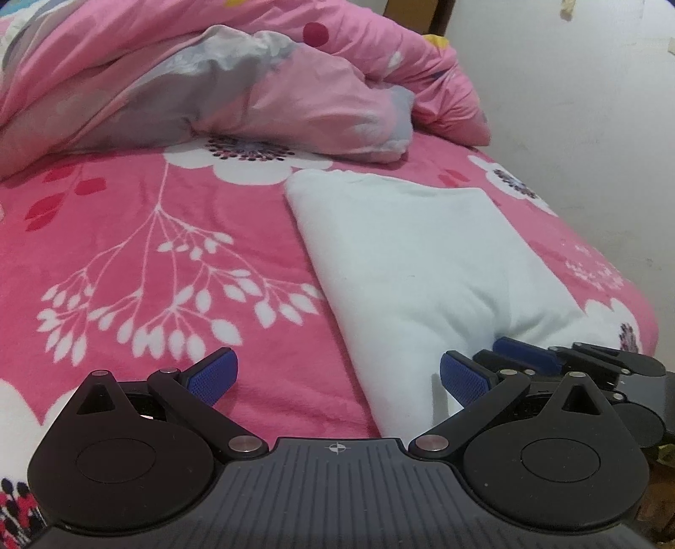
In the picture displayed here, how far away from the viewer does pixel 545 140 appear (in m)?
1.153

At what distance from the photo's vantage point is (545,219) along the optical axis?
1.659 ft

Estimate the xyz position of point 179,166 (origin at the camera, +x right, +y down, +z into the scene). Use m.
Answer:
(-0.193, -0.132, 0.334)

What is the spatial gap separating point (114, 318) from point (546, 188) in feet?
5.184

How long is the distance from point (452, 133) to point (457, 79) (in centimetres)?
15.1

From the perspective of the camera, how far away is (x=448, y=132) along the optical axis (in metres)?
0.730

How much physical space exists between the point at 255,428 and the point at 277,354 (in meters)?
0.047

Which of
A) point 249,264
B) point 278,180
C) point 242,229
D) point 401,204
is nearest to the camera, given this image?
point 249,264

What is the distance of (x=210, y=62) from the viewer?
304 mm

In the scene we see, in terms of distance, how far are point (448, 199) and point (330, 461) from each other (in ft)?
1.117

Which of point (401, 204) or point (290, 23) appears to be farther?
point (290, 23)

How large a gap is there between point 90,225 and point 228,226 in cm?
13.7

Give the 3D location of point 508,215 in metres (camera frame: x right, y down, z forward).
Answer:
(0.282, -0.099, 0.461)

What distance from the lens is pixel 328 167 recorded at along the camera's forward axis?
0.411 meters

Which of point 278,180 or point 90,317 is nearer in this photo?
point 90,317

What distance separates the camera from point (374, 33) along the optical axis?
44.9cm

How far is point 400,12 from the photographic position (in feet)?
5.857

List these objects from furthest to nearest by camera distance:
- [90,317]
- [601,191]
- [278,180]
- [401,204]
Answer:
[601,191] > [278,180] > [401,204] > [90,317]

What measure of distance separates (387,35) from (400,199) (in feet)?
1.376

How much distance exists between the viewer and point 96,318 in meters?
0.155

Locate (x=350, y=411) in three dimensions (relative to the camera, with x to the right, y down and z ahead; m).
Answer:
(0.007, 0.071, 0.154)

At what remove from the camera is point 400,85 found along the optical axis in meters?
0.563

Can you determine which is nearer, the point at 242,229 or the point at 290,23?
the point at 242,229
